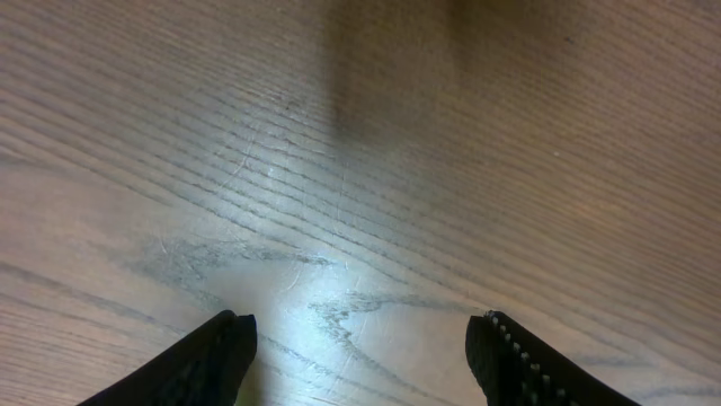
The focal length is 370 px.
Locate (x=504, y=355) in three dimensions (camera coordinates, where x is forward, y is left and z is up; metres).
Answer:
(0.082, -0.032, -0.034)

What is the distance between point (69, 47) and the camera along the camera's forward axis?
6.30 inches

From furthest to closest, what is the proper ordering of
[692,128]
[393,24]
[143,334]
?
[143,334]
[692,128]
[393,24]

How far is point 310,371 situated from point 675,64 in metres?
0.26

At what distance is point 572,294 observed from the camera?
0.22 metres

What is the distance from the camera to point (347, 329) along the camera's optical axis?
0.722ft

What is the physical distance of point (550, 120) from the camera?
0.592ft

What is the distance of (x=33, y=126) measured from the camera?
171 millimetres

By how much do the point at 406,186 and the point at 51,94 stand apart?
0.565 feet

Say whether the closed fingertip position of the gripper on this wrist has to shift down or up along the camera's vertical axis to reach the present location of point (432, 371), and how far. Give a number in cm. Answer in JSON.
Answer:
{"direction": "down", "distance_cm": 7.4}

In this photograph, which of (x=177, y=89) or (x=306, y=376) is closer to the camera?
(x=177, y=89)

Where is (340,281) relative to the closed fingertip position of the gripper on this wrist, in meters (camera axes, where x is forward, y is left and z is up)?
(0.113, 0.012, -0.010)

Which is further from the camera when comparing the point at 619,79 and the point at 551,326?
the point at 551,326

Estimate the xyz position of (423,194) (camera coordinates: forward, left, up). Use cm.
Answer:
(19.1, -3.1, 0.5)

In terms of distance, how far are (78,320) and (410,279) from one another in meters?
0.19

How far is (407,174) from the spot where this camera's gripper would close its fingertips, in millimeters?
107

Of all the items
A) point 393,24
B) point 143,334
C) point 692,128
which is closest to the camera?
point 393,24

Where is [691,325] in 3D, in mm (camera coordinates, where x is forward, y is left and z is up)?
(230, -209, -77)

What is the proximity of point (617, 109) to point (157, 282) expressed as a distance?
0.26 m

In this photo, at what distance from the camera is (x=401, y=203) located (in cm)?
19.3

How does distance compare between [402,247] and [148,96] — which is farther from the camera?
[402,247]

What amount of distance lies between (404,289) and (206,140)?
13.3cm

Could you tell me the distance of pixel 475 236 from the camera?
0.20 m

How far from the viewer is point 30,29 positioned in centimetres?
15.7

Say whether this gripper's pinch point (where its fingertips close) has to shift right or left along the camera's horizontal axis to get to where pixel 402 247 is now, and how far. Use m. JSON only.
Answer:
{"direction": "right", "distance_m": 0.023}

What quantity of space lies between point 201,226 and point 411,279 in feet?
0.39

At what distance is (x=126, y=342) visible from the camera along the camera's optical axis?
0.710 ft
